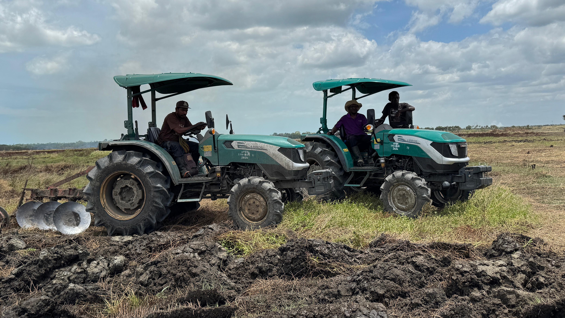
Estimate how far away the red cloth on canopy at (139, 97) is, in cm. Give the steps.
Opposite edges: (135, 86), (143, 109)
Physical size ≈ 41.8 cm
Size in the image = sqrt((143 - 135)^2 + (109 - 86)^2) = 24 px
Focal length ≈ 440 px
Distance = focal length * physical size / size in the image = 440 * 41.8 / 24 = 766.3 cm
